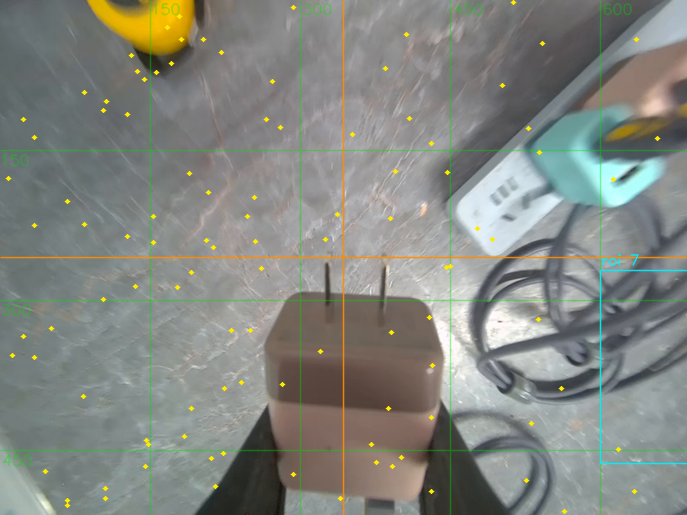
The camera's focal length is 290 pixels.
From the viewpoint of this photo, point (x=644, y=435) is 9.6 inches away.
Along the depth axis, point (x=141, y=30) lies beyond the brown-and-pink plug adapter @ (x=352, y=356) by 3.9 inches.
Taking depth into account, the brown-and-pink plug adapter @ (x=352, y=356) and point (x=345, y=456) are 1.1 inches apart.
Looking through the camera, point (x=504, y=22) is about 7.1 inches away.
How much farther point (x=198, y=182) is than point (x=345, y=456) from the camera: 5.3 inches.
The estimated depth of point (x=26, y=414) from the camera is 9.8 inches.
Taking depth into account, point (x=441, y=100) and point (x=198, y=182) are 7.0 inches apart.
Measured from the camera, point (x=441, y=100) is 7.6 inches away.
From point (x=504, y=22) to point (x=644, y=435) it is 13.0 inches.
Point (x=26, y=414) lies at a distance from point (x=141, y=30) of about 11.8 inches.
